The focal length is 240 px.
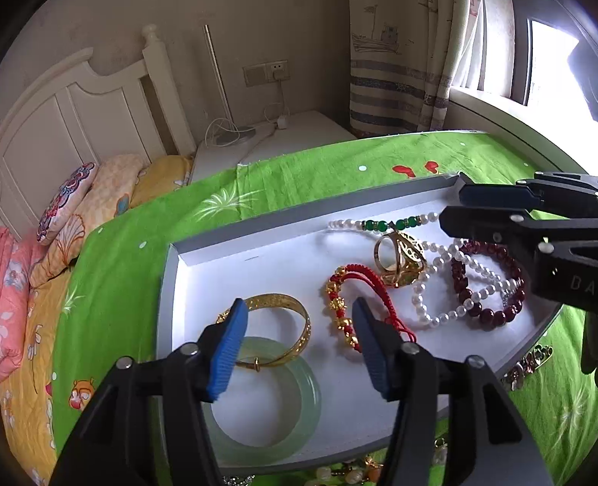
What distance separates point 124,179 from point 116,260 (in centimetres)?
60.5

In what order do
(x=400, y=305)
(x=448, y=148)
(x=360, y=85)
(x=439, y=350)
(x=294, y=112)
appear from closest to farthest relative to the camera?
(x=439, y=350) → (x=400, y=305) → (x=448, y=148) → (x=360, y=85) → (x=294, y=112)

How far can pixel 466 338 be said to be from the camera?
11.8 centimetres

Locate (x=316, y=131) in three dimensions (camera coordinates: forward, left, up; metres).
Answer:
(0.711, -0.056, 0.365)

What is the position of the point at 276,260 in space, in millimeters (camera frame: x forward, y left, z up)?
(187, 18, -14)

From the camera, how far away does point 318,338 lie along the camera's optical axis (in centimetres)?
14.0

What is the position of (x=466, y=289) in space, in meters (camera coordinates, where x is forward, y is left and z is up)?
(0.133, -0.118, -0.033)

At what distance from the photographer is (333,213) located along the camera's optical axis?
0.20 m

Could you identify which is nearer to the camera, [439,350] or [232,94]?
[439,350]

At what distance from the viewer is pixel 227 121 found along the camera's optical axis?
0.77m

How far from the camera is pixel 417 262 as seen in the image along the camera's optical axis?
151 millimetres

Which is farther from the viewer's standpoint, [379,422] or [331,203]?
[331,203]

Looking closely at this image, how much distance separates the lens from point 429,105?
0.43m

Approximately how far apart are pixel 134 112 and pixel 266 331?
944 millimetres

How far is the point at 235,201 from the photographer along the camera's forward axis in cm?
25.1

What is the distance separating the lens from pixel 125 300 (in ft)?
0.58

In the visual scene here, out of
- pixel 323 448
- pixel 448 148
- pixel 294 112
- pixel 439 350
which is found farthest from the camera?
pixel 294 112

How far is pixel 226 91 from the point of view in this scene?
73.0 centimetres

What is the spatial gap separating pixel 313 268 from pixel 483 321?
0.14 metres

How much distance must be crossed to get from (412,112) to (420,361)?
734 mm

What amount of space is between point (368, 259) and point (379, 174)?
0.13m

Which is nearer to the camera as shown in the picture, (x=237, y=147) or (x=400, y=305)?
(x=400, y=305)

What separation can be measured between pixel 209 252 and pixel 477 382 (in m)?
0.20
